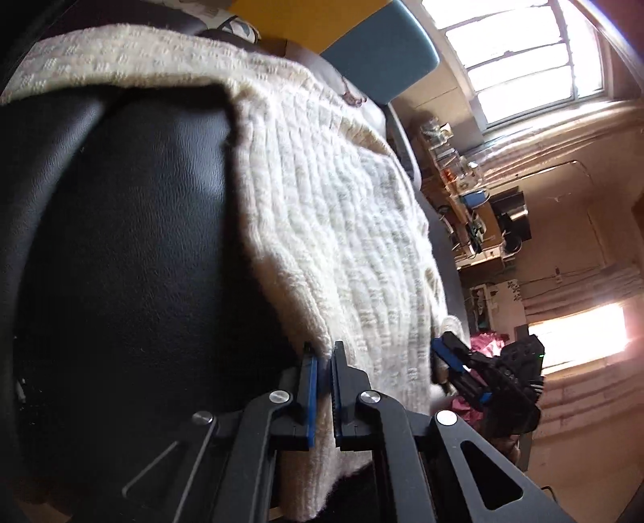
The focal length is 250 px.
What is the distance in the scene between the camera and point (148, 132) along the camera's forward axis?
0.394 feet

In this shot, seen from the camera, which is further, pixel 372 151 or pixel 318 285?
pixel 372 151

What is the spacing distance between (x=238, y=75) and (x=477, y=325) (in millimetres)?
2897

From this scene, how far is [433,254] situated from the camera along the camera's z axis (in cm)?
53.7

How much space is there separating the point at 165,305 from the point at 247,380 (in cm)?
6.5

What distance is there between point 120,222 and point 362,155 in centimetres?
29.4

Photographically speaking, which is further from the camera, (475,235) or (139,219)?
(475,235)

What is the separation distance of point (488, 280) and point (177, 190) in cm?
306.8

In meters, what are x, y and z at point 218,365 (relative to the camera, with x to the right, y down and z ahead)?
(-0.058, 0.048, 0.128)

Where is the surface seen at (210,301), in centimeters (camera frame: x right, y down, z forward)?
(-6.4, 1.2, 13.5)

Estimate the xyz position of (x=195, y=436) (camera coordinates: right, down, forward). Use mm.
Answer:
(-36, 45, 55)

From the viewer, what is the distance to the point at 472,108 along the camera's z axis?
3.519ft

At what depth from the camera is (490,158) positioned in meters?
1.231

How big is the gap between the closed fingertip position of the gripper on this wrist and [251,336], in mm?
44

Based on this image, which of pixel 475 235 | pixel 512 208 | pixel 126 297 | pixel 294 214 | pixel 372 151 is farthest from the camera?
pixel 512 208

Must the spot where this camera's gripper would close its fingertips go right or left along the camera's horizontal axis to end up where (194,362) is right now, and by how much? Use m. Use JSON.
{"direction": "left", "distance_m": 0.069}

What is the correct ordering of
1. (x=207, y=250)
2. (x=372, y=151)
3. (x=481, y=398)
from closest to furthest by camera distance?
(x=207, y=250) → (x=481, y=398) → (x=372, y=151)

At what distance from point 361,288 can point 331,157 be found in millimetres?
146

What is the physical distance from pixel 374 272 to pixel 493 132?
189.9 cm

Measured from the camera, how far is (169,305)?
0.383 feet

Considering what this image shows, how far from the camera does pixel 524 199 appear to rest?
1.746m

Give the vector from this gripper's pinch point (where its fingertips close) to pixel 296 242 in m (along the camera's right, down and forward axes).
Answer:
(-0.015, -0.060, 0.031)

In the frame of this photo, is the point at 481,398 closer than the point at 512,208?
Yes

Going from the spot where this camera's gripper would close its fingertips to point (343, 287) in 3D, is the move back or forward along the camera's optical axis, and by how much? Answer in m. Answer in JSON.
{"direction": "forward", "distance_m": 0.050}

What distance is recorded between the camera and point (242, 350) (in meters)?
0.140

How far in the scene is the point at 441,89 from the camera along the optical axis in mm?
959

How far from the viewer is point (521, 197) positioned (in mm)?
1739
